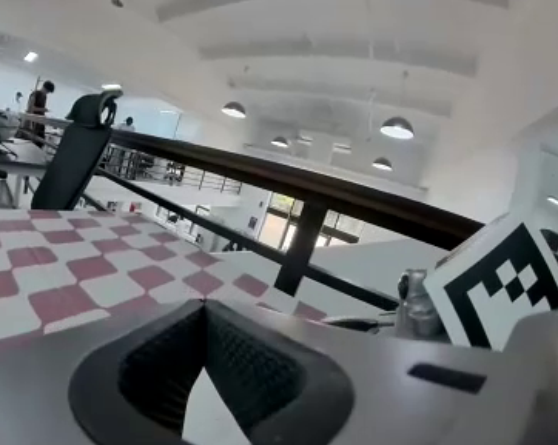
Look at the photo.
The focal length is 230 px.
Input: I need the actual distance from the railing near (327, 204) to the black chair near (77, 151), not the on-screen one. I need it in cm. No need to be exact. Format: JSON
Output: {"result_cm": 85}
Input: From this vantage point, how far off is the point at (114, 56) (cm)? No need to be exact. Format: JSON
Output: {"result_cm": 292}
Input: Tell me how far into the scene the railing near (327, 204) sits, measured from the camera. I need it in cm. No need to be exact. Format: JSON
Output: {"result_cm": 59}
